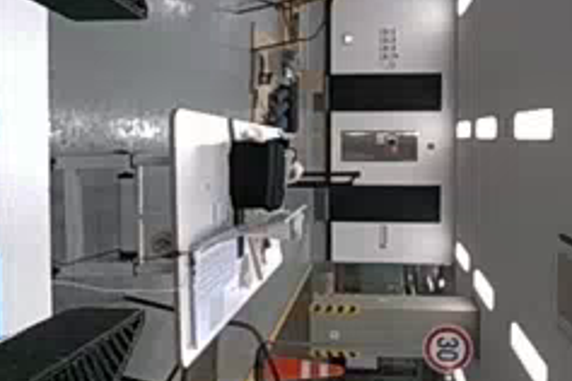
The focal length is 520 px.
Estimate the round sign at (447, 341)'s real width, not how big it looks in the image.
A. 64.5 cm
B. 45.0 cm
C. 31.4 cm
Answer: B
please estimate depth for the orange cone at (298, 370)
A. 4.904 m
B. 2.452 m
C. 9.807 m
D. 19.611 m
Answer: A
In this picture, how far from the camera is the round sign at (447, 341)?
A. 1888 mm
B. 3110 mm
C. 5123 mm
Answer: C
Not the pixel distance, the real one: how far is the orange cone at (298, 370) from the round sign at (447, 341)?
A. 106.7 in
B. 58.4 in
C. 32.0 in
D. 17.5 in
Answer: B
